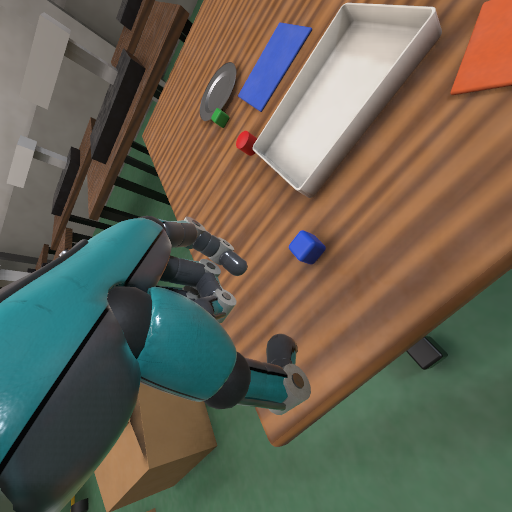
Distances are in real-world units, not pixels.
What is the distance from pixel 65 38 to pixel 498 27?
5.954ft

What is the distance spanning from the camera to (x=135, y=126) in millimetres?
1463

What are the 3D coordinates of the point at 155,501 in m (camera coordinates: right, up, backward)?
(-0.697, -1.702, -1.841)

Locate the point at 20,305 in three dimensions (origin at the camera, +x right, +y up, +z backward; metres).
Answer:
(-0.038, -0.008, -0.043)

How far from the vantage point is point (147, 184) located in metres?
3.351

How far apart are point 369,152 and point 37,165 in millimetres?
5007

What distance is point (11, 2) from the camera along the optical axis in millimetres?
2619

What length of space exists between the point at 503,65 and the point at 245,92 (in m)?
0.454

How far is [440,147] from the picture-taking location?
0.285m

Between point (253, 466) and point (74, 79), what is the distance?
4.608 m

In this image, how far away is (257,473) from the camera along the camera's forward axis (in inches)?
51.25

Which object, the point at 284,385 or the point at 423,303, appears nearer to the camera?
the point at 284,385

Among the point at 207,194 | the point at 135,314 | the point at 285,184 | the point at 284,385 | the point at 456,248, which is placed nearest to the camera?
the point at 135,314

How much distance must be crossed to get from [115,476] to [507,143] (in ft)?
6.564

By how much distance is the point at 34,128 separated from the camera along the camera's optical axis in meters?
3.598

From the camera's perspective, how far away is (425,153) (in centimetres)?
29.5

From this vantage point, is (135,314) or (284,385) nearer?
(135,314)

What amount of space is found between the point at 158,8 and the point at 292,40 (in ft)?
5.180

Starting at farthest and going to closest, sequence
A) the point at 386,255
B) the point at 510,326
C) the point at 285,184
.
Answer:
the point at 510,326, the point at 285,184, the point at 386,255

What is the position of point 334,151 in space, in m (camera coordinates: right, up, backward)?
(0.104, 0.138, -0.351)

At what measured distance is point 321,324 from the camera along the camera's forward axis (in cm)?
34.1

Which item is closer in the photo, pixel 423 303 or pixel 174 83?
pixel 423 303

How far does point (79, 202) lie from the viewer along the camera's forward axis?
445.7 cm
